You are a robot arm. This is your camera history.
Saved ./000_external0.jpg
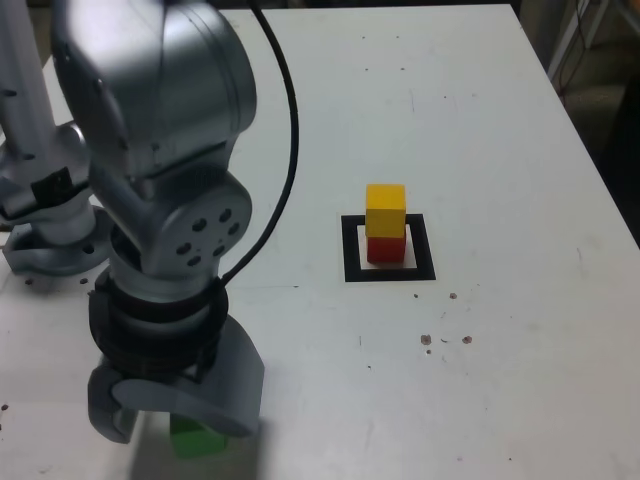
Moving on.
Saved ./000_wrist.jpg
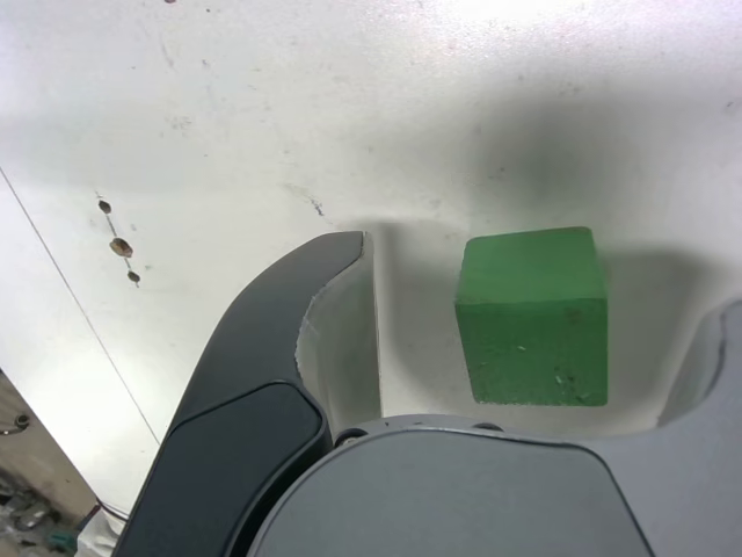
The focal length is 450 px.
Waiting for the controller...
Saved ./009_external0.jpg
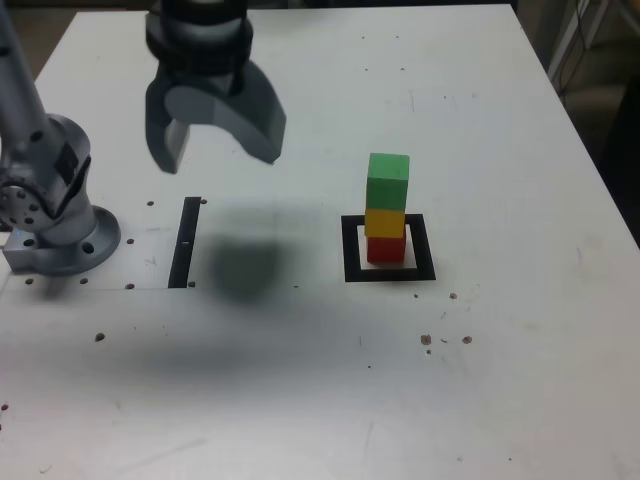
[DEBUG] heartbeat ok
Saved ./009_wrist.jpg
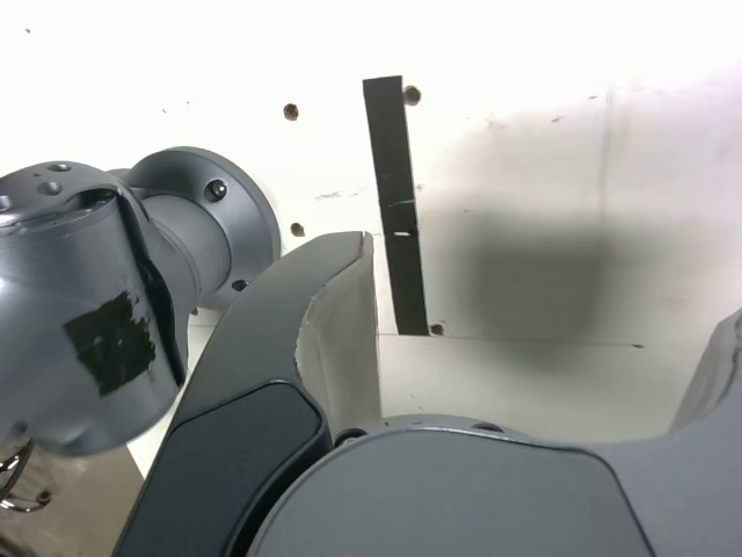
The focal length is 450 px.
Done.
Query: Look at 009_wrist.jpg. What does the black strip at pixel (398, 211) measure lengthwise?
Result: 149 mm
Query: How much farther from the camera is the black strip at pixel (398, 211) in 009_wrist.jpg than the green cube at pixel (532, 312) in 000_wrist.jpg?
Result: 128 mm
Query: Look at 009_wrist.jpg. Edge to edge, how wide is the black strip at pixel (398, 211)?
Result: 19 mm
